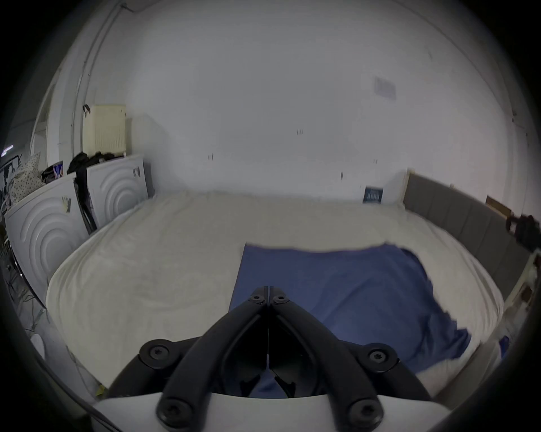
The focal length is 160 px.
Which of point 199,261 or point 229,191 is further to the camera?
point 229,191

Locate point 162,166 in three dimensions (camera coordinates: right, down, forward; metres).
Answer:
(-0.939, -0.438, 1.139)

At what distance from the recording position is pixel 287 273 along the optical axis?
1.404 feet

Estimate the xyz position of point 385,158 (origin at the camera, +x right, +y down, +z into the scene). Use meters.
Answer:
(0.893, -0.457, 0.994)

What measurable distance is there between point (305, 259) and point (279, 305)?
426mm

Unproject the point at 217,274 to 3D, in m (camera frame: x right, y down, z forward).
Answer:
(-0.146, 0.159, 0.410)

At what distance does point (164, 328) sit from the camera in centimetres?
23.6

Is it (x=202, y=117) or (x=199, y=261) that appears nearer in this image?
(x=199, y=261)

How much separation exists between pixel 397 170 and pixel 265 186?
1.101 meters

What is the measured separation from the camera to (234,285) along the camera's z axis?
0.380 metres

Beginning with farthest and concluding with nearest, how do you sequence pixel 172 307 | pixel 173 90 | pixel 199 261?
pixel 173 90 → pixel 199 261 → pixel 172 307

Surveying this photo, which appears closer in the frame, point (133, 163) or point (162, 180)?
point (133, 163)

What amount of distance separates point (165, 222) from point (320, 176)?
1021 millimetres

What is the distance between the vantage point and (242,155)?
1.082 metres

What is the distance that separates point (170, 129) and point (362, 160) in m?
1.523

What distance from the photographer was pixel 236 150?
3.503ft

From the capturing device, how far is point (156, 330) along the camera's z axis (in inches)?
8.88

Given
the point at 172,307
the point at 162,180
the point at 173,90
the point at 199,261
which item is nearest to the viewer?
the point at 172,307

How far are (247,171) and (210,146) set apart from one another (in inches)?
13.54

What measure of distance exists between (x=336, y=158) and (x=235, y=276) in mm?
1030

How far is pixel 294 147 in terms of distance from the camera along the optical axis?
3.404 ft

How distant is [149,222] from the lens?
2.088ft

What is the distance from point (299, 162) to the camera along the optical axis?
3.533ft
